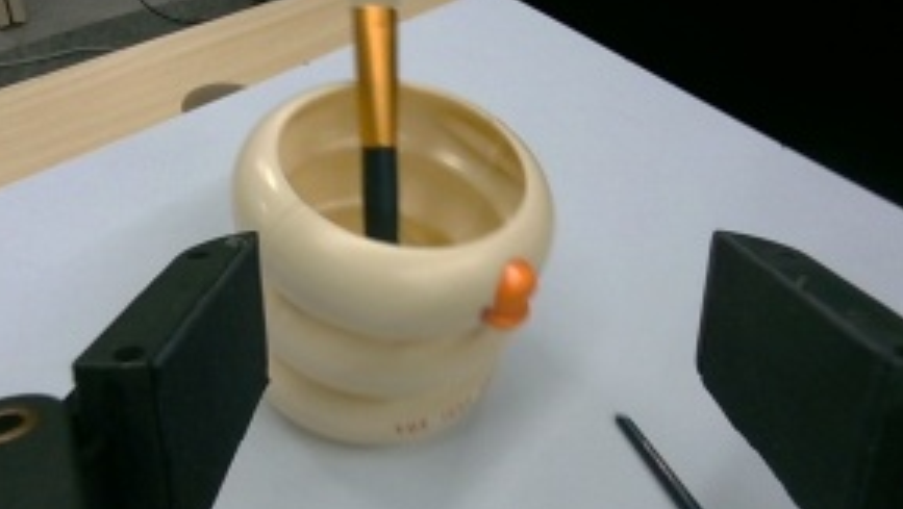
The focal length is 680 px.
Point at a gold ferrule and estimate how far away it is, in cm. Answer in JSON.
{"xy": [373, 17], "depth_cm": 21.1}
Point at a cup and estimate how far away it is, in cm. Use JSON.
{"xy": [395, 316], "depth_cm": 18.7}
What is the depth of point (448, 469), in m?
0.249
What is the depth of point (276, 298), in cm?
20.9
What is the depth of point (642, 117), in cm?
43.6
